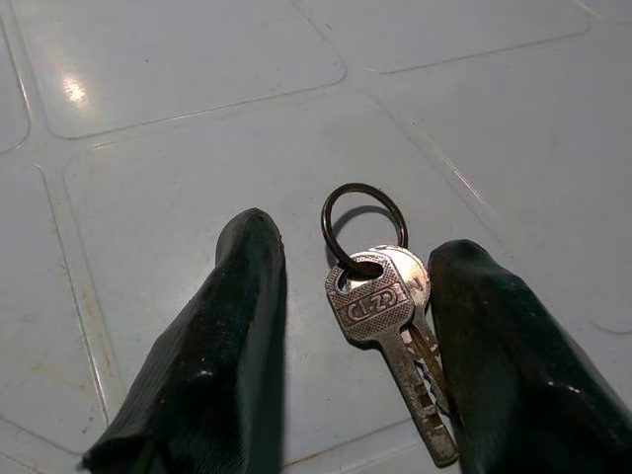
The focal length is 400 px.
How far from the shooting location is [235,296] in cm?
7.2

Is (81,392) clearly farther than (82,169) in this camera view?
No

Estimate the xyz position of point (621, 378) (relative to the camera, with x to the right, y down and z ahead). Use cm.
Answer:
(7.6, 3.6, 9.9)

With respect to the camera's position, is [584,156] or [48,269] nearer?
[48,269]

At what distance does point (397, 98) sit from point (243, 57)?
0.058 meters

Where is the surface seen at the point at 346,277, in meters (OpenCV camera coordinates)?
(0.008, 0.012, 0.103)

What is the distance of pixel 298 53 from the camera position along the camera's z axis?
0.490 feet

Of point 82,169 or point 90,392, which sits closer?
point 90,392

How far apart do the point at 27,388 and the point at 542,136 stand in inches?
6.31

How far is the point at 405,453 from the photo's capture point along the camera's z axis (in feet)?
0.277

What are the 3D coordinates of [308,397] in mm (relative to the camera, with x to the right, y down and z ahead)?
(-1, 37, 90)

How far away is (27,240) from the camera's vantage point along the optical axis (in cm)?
10.4

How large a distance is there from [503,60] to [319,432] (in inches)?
5.80

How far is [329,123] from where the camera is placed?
0.430 ft

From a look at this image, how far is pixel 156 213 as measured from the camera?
11.6cm

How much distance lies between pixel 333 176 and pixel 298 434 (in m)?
0.075

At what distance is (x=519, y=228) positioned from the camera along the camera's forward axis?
119 mm

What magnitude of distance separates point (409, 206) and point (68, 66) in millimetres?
128

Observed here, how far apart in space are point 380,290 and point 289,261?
26 millimetres

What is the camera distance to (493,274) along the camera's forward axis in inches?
3.51

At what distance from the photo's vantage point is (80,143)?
0.123 m
